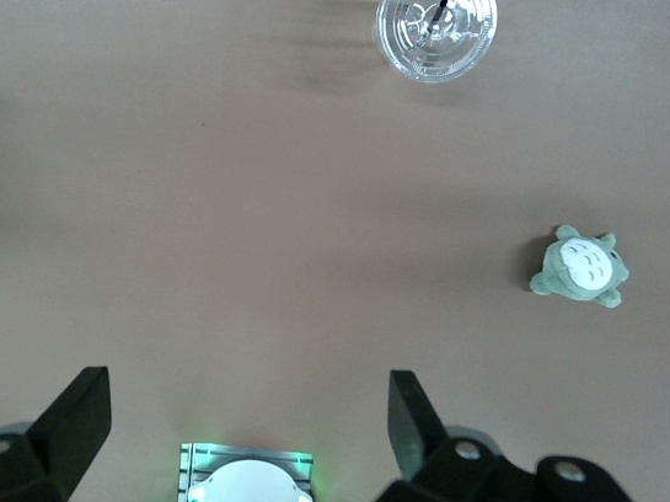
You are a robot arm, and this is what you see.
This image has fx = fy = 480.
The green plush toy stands 7.3 cm high.
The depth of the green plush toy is 55.1 cm.
